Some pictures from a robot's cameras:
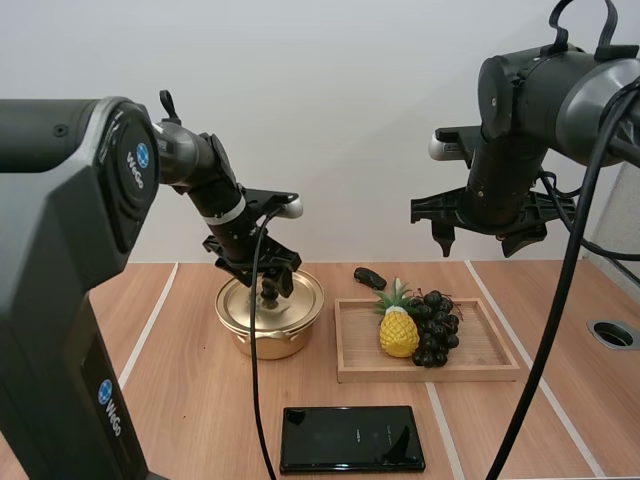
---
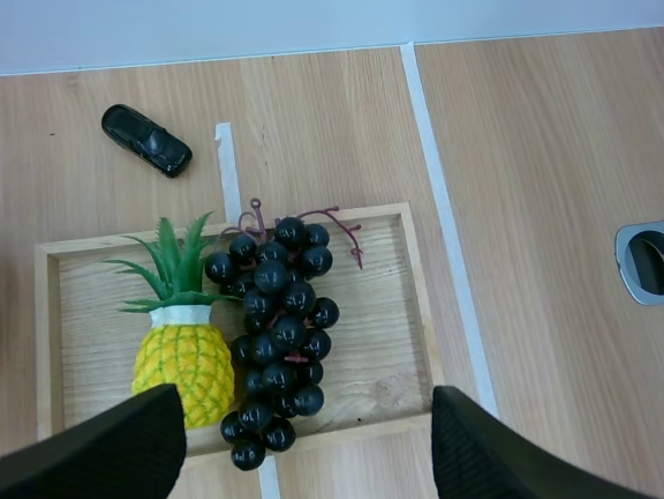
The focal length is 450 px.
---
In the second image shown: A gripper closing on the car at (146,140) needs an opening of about 2.7 cm.
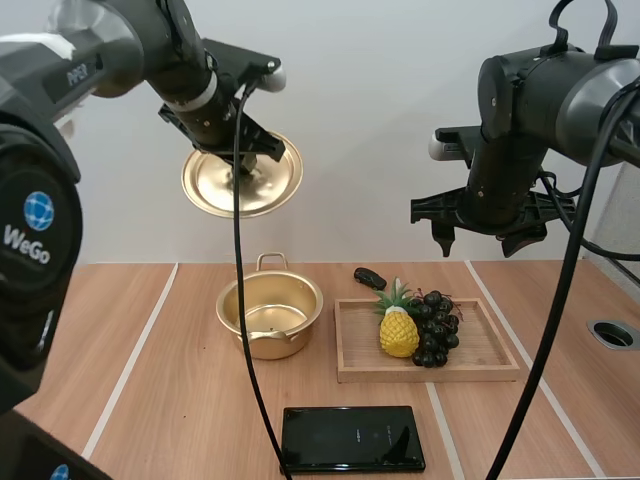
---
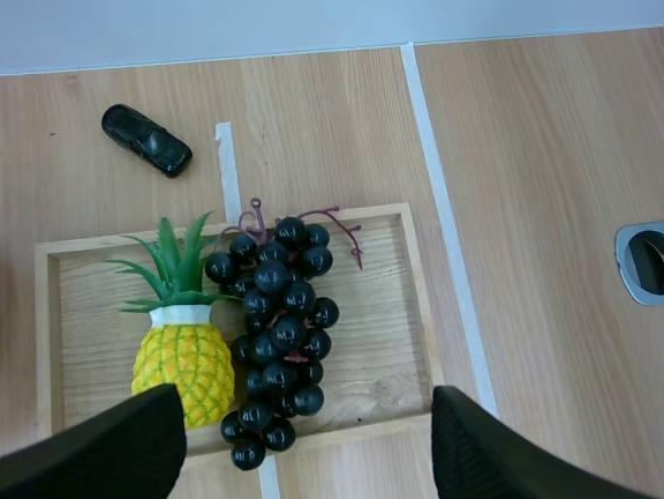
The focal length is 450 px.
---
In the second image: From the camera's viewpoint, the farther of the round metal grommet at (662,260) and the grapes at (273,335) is the round metal grommet.
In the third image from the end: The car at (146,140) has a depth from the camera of 32.7 cm.
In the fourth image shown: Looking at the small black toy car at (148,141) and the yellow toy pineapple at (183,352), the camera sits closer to the yellow toy pineapple.
